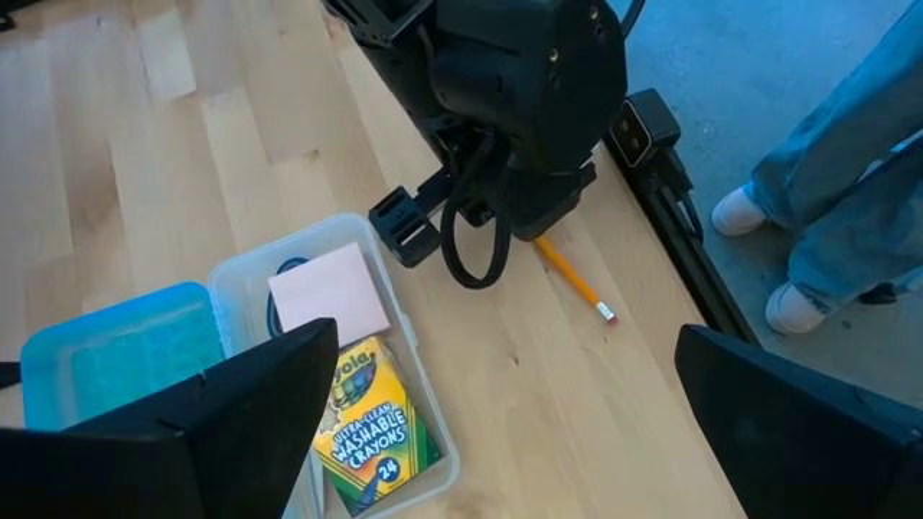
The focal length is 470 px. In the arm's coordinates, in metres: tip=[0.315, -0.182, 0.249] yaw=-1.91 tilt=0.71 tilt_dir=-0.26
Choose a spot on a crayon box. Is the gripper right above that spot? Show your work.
Crayon box: at (368, 421)
Going straight down, the gripper lands at: (503, 410)
Offset right in the image: about -0.093 m
Offset up in the image: about -0.008 m
Image right, in the arm's axes = (cos(yaw), sin(yaw)) = (cos(-1.91), sin(-1.91)) = (-0.333, -0.943)
Image up, in the arm's axes = (-sin(yaw), cos(yaw)) = (0.943, -0.333)
Move = offset right * image right + offset up * image up = -0.093 * (-0.333, -0.943) + (-0.008) * (0.943, -0.333) = (0.023, 0.090) m
Target = tip + move = (0.315, -0.182) + (0.023, 0.090) = (0.338, -0.092) m
Distance to move = sqrt(0.023^2 + 0.090^2) = 0.093 m
Lined up (within 0.02 m)? 0.093 >= 0.02, so no
